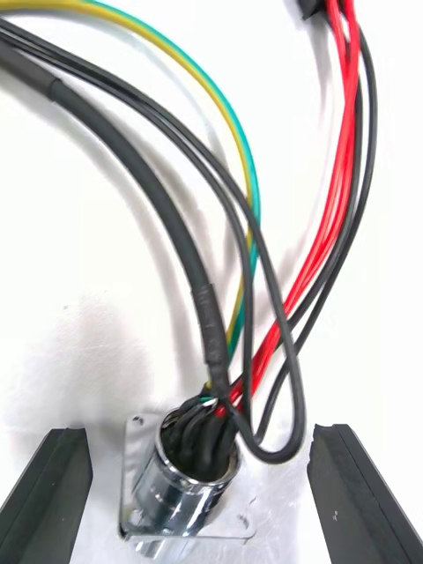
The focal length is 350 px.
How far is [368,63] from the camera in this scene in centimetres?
9.6

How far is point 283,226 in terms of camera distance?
101mm

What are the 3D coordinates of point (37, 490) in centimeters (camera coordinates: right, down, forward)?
(-3.9, 4.8, 7.8)

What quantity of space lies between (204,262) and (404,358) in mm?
71

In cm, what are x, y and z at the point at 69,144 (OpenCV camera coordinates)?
(-3.7, -3.7, 9.2)

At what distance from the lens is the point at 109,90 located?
89 millimetres

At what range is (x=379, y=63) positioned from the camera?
99mm

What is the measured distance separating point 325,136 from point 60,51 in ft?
0.247

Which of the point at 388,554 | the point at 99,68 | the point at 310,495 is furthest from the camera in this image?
the point at 310,495

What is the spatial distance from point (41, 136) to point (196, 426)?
0.277 feet

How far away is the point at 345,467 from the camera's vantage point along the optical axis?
0.084 meters

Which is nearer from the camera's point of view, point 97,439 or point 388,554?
point 388,554

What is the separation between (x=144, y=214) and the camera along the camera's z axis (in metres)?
0.096

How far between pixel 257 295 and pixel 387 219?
0.149 feet

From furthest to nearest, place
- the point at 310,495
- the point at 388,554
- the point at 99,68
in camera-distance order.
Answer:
1. the point at 310,495
2. the point at 99,68
3. the point at 388,554

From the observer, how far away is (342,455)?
0.285ft

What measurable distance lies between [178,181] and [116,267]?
3.0cm

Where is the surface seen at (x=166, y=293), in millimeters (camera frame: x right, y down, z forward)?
(-12, 3, 98)

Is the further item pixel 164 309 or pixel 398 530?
pixel 164 309

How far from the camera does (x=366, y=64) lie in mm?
96

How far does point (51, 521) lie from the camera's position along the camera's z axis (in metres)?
0.076

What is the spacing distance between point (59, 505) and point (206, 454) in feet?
0.121

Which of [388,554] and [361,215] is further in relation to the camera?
[361,215]
